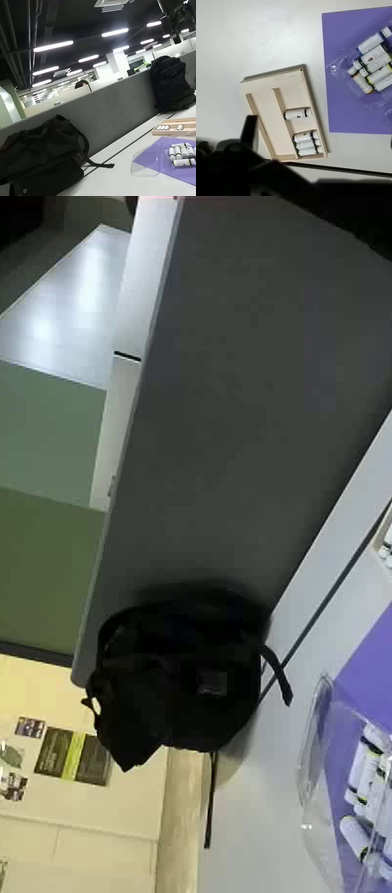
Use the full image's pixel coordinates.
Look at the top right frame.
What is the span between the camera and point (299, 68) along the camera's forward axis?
2.097ft

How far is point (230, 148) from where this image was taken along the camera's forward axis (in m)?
0.11

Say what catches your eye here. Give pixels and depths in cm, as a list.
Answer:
- white counter (196, 42): 68.7 cm
- tan wooden box (272, 80): 65.5 cm
- single bottle (297, 113): 69.5 cm
- purple sheet (343, 117): 69.2 cm

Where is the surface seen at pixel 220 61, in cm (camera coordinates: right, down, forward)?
(-20.7, -10.4, 69.8)

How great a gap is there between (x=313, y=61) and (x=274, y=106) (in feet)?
0.59

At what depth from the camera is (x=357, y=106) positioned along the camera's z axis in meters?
0.67

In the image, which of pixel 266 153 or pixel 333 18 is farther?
pixel 266 153

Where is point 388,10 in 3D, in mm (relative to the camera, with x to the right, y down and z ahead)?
(200, -185, 546)

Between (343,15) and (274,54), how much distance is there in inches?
7.63

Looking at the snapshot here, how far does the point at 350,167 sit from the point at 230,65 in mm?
470

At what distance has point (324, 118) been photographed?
2.331ft

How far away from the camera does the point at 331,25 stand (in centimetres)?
58.3

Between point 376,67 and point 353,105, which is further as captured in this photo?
point 353,105

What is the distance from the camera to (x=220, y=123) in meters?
0.81

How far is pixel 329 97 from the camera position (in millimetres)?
672

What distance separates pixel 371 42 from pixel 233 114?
45.5cm

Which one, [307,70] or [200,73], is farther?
[200,73]

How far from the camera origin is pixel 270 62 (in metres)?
0.66
